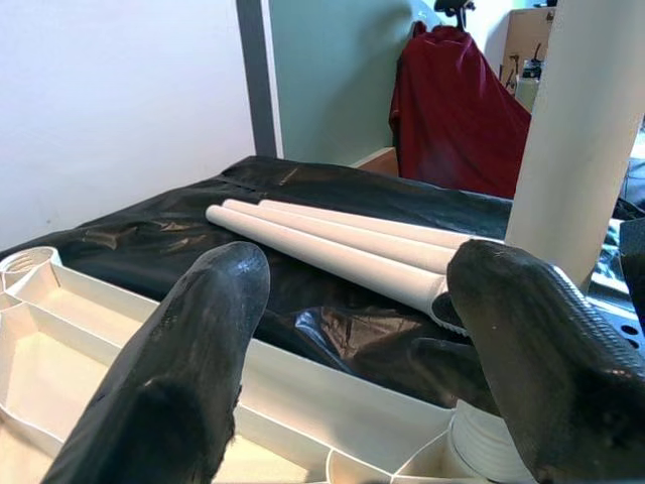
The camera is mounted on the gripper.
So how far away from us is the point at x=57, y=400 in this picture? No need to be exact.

It's about 27 centimetres away.

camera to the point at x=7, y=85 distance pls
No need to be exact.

Somewhere near 46 centimetres.

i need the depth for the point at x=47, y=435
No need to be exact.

The camera is 24 centimetres from the point at x=47, y=435.

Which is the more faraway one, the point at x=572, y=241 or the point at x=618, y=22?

the point at x=572, y=241

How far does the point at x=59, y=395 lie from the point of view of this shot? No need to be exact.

That's 27 centimetres.

